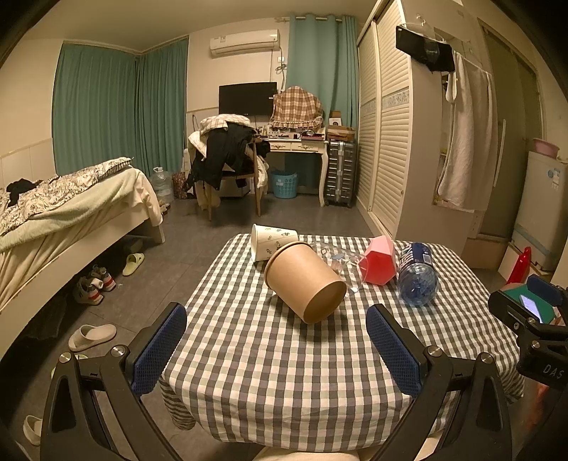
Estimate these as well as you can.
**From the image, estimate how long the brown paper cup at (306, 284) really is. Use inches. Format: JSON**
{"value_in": 4.6}

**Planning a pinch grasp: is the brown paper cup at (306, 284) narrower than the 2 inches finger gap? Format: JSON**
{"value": false}

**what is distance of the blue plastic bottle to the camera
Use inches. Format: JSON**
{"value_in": 11.2}

